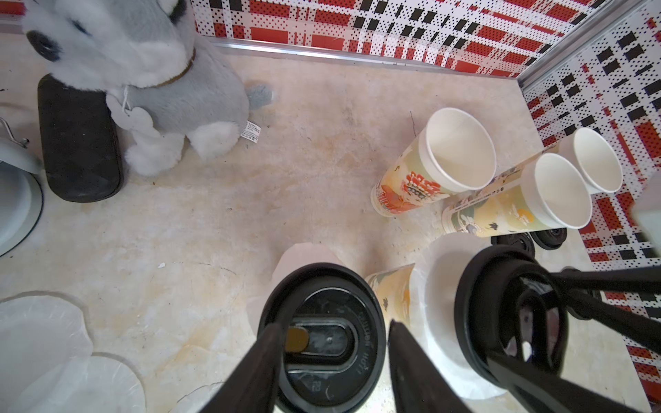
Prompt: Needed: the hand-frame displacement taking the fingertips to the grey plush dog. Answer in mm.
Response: 158 millimetres to the left; 108 millimetres up; 146 millimetres forward.

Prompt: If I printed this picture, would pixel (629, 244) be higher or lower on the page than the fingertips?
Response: Higher.

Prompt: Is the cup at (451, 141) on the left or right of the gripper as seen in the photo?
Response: Right.

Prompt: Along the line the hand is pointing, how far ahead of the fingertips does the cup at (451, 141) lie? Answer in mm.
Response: About 228 millimetres.

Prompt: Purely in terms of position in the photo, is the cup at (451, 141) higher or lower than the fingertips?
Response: Higher.

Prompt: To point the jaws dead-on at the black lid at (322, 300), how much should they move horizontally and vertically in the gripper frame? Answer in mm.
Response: 7 millimetres to the left; 31 millimetres down.

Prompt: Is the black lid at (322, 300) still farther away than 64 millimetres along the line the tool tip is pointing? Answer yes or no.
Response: No.

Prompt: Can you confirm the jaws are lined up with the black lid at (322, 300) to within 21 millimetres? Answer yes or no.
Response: No.

